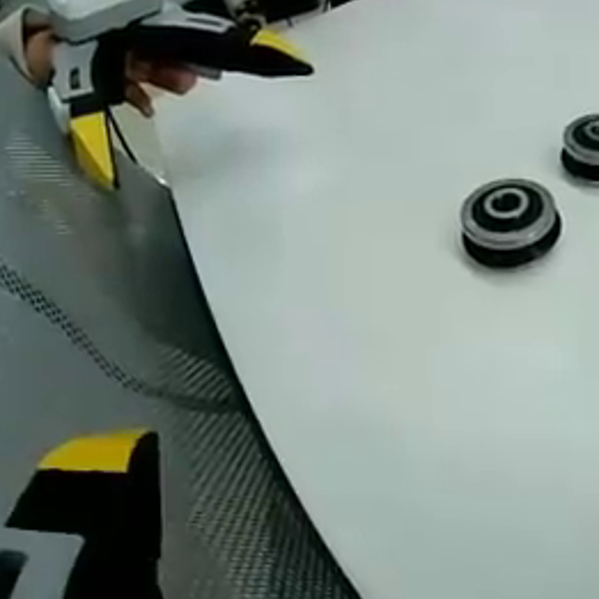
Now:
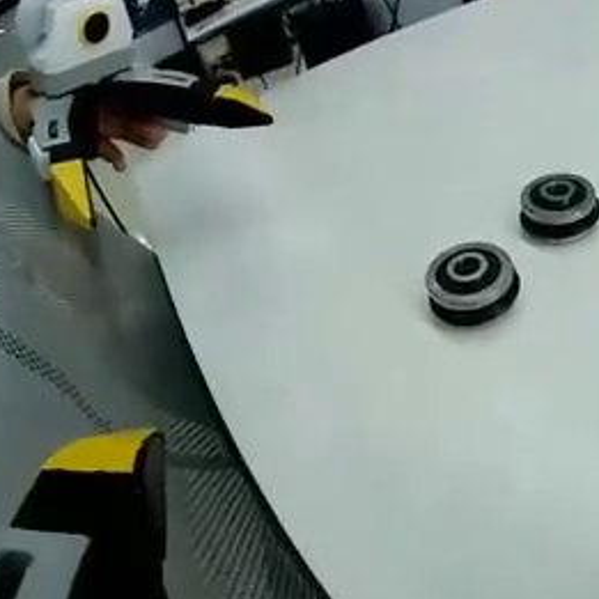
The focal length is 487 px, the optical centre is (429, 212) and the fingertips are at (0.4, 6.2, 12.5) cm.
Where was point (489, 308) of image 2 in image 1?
[527, 249]
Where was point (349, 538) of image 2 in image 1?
[361, 494]
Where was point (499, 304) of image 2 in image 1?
[538, 245]
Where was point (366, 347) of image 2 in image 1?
[391, 287]
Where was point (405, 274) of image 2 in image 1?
[437, 211]
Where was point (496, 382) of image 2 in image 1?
[529, 331]
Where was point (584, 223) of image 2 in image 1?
out of view
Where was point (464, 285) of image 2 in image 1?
[502, 223]
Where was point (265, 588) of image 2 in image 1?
[268, 541]
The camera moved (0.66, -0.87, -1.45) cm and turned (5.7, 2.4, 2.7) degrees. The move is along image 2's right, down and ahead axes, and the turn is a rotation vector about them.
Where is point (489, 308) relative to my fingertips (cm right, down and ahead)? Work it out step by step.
Same point in image 1: (527, 249)
Lens distortion: small
Without the rotation = (527, 249) rotated by (-5.7, -2.4, -2.7) degrees = (510, 294)
Parallax in x = 510 − 489 = 21 px
Pixels from centre = 510 − 429 = 81 px
Depth = (focal length × move right − pixels from centre × move ahead) ÷ parallax = (487 × 0.66 − 81 × (-1.45)) ÷ 21 = (321.42 − (-117.45)) ÷ 21 = 438.87 ÷ 21 = 20.9 cm
Right of the camera = (x − centre x) × depth ÷ focal length = (489 − 429) × 20.9 ÷ 487 = 2.6 cm
Down from the camera = (y − centre y) × depth ÷ focal length = (308 − 212) × 20.9 ÷ 487 = 4.1 cm
Offset = (right, down, depth) − fingertips = (2.6, 4.1, 20.9) − (0.4, 6.2, 12.5) = (2.2, -2.1, 8.4) cm
If I closed now, would that point be between the fingertips? no
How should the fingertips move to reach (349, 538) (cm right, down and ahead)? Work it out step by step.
Same point in image 1: (361, 494)
Lens distortion: too large to triangulate
Depth ≈ 14.9 cm
Right of the camera ≈ -2.9 cm
Down from the camera ≈ 12.0 cm
Offset = (right, down, depth) − fingertips = (-2.9, 12.0, 14.9) − (0.4, 6.2, 12.5) = (-3.3, 5.8, 2.4) cm
If I closed now, would that point be between the fingertips? no
